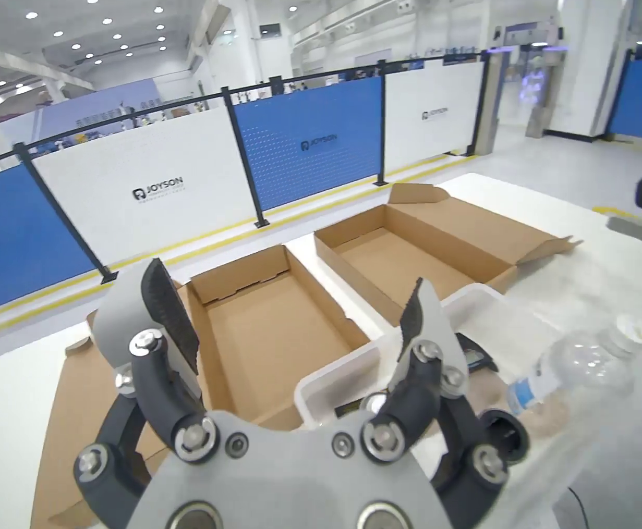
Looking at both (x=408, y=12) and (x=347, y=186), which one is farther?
(x=408, y=12)

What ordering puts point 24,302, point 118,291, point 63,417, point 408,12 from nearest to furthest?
point 118,291 < point 63,417 < point 24,302 < point 408,12

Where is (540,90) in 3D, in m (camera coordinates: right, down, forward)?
(3.060, -2.410, 3.463)

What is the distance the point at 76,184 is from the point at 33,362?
1921 mm

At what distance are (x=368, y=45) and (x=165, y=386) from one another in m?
4.17

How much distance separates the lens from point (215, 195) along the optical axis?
2196mm

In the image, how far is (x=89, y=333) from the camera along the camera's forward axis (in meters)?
0.46

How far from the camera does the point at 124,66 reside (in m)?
2.85

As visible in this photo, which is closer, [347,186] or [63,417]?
[63,417]

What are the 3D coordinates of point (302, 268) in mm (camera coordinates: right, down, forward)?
(-37, 7, 492)

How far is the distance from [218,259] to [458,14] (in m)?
4.83

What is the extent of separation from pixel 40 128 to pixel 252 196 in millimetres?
1987

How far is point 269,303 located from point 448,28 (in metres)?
5.23

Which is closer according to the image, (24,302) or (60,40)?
(24,302)

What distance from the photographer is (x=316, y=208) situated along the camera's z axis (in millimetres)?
2671

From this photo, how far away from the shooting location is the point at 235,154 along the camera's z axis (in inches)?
82.50

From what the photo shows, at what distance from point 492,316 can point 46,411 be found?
2.341 feet

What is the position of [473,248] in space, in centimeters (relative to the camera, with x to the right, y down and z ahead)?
(28.5, -2.9, 48.5)

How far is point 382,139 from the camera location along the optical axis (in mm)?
2802

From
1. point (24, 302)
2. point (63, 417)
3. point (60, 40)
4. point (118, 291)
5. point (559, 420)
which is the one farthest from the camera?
point (60, 40)

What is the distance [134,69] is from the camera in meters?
2.91

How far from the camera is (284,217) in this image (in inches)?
102.30

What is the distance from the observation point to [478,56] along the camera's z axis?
2908 mm
